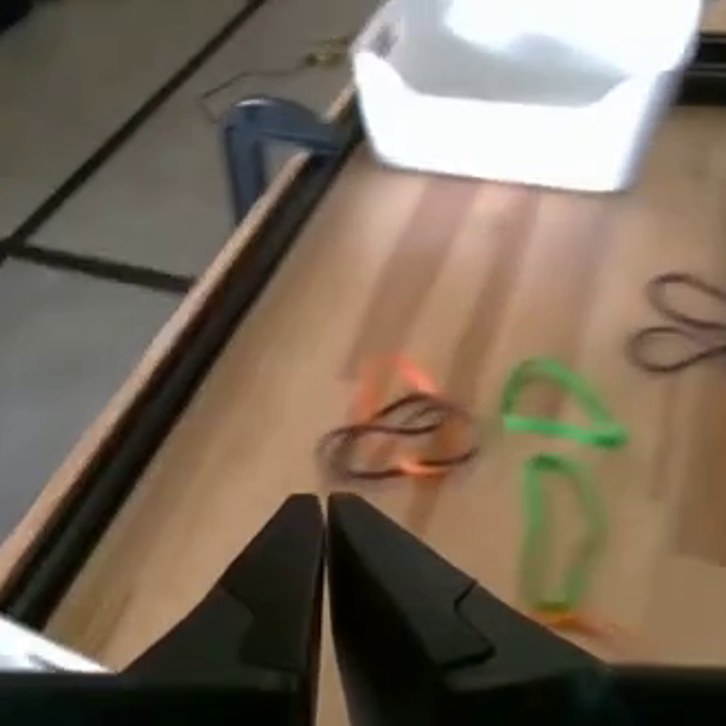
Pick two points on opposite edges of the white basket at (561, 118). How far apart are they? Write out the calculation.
True size ~ 18.6 cm
Opposite edges: (359, 96), (671, 96)
Size in the image = 671 - 359 = 312 px
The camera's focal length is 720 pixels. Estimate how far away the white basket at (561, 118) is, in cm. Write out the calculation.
Distance = focal length * true size / size in the image = 720 * 18.6 / 312 = 42.9 cm
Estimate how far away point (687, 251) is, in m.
0.411
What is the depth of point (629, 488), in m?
0.318
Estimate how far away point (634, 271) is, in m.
0.407
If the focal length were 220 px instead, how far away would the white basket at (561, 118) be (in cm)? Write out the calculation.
Distance = focal length * true size / size in the image = 220 * 18.6 / 312 = 13.1 cm
